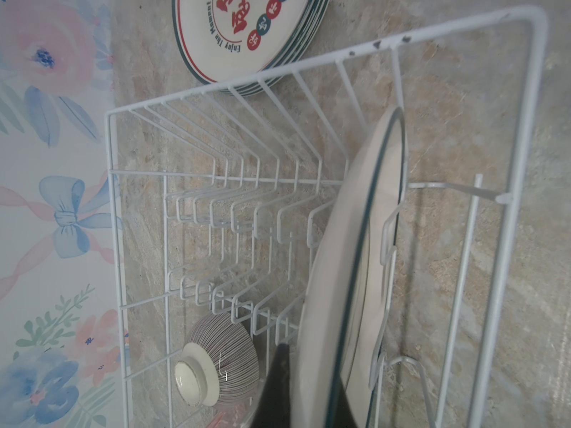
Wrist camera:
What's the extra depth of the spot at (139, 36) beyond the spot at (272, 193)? 123 millimeters
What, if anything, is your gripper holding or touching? Your gripper appears to be gripping a white plate with a dark rim.
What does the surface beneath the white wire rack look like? Mottled brown-grey, stone-like surface
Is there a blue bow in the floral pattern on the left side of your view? Yes, there is.
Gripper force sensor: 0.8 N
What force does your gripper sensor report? 0.8 N
